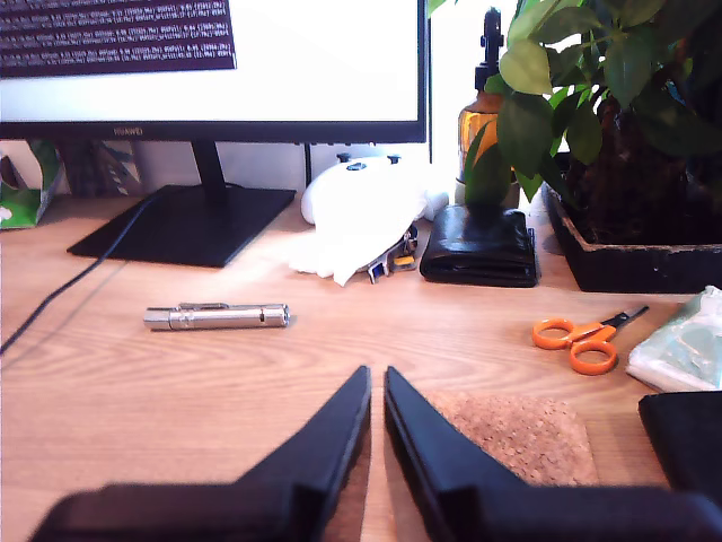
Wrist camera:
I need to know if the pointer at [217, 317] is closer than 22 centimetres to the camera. No
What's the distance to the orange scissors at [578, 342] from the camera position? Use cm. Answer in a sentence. The estimated depth of the orange scissors at [578, 342] from the camera is 34.4 centimetres.
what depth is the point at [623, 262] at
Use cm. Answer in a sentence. The distance from the camera to the point at [623, 262] is 38.2 centimetres.
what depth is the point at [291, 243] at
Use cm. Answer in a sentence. The depth at the point at [291, 243] is 52.0 centimetres.
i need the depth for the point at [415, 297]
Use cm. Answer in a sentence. From the viewpoint of this photo, the point at [415, 297] is 41.6 centimetres away.
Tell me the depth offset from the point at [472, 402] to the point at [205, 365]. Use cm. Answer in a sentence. Measured from the camera, the point at [205, 365] sits behind the point at [472, 402] by 5.8 centimetres.
